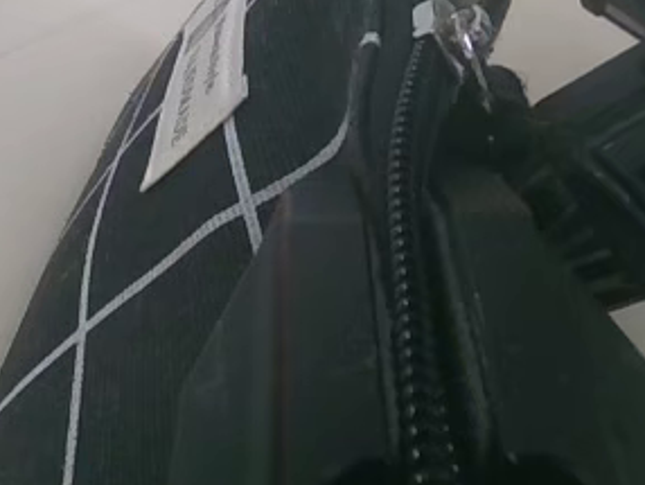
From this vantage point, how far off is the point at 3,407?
I'd estimate 16.2 cm.
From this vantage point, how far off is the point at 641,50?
I'd estimate 14.6 cm.
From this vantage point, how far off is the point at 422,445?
I'd estimate 6.4 cm.
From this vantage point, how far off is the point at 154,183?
I'd estimate 15.8 cm.
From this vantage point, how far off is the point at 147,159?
I'd estimate 16.8 cm.
